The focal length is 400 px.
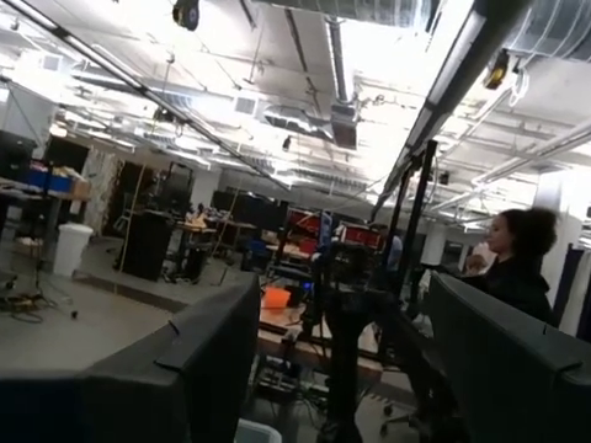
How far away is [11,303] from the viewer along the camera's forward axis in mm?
3772

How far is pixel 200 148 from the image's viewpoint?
6206 millimetres

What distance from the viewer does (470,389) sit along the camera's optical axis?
0.083m

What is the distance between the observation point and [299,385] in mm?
2710

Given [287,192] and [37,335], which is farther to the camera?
[287,192]

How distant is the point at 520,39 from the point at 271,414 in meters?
2.732

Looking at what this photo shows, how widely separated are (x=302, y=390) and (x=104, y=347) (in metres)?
1.809

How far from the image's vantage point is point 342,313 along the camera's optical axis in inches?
29.26

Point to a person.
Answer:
(512, 266)

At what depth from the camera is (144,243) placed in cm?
580.9

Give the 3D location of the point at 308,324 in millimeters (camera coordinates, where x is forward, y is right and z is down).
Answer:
(1975, 67, 511)

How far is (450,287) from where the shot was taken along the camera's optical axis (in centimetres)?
9.3

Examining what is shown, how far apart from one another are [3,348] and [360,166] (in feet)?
15.242

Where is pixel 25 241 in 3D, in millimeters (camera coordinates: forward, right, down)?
(5204, -3446, 262)

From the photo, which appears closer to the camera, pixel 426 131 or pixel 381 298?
pixel 381 298

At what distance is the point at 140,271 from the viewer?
578.1 cm

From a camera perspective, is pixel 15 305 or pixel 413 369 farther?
pixel 15 305

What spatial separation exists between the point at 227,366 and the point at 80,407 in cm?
4.3
